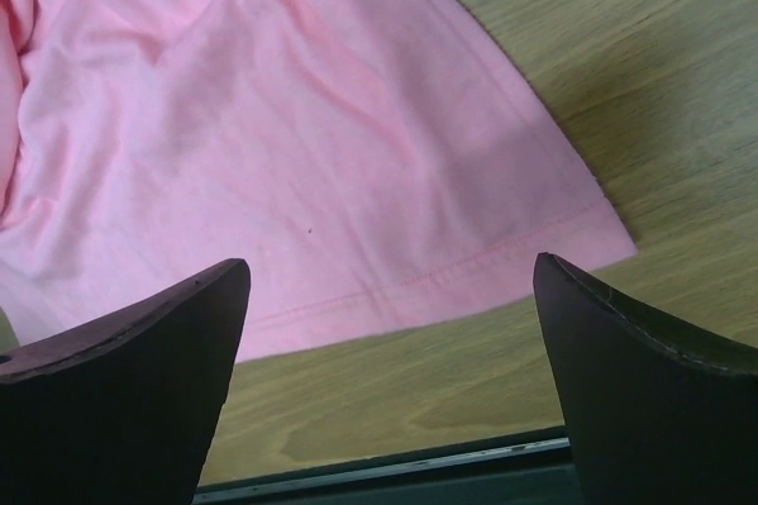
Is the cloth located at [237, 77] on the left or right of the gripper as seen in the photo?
Left.

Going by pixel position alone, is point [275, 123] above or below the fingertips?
Above.

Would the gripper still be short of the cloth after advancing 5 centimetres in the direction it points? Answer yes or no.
Yes.

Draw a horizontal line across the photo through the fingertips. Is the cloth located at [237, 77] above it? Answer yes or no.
Yes.

